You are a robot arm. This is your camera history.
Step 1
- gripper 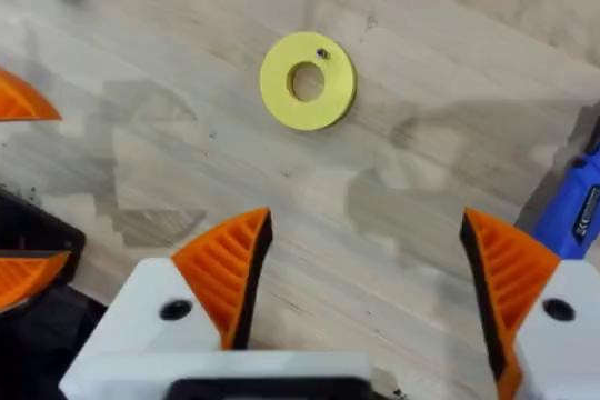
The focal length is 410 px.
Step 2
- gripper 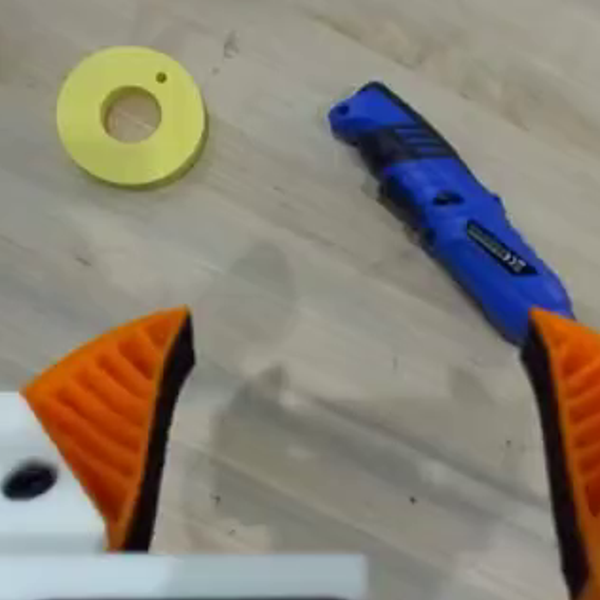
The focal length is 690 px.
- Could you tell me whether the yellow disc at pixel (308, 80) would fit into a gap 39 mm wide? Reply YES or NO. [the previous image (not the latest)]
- NO.
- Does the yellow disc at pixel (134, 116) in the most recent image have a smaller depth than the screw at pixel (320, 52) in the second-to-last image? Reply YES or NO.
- NO.
